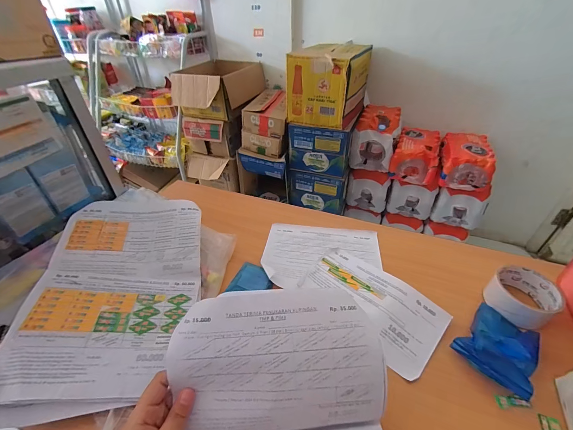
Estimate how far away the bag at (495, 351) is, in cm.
35.2
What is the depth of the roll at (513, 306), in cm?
40.0
